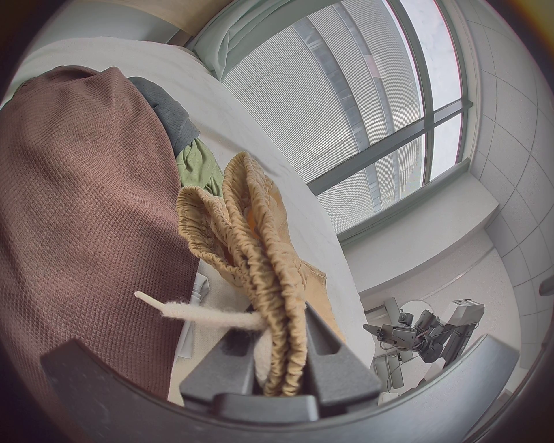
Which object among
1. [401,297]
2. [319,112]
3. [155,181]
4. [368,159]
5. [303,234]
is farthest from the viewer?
[401,297]

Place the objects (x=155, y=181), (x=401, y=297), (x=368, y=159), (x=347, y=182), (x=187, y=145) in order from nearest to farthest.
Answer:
(x=155, y=181), (x=187, y=145), (x=368, y=159), (x=347, y=182), (x=401, y=297)

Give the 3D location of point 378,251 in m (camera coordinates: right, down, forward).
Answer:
(1.412, 0.413, 1.807)

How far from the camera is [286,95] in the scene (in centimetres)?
84.9

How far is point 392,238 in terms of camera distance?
1749 mm

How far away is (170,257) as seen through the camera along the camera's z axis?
0.370ft

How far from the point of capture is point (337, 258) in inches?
34.93

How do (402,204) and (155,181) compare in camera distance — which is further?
(402,204)

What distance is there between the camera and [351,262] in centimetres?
198.1

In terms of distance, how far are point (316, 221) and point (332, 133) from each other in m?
0.857

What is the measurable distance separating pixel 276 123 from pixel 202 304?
1210mm

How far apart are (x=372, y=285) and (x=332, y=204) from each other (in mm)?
1216

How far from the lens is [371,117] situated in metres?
1.031

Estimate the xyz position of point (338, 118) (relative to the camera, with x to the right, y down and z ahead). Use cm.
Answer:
(50.6, -86.0, 102.7)

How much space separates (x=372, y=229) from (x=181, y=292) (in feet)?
7.581

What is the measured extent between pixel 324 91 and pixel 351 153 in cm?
66.5

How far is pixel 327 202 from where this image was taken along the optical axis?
1.672m

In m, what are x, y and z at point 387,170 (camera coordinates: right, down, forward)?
(1.251, -0.590, 1.401)

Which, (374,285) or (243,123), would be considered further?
(374,285)

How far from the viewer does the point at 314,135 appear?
1.131m

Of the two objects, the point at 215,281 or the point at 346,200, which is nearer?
the point at 215,281

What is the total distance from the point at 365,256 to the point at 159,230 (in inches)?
90.23

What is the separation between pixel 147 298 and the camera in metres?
0.075
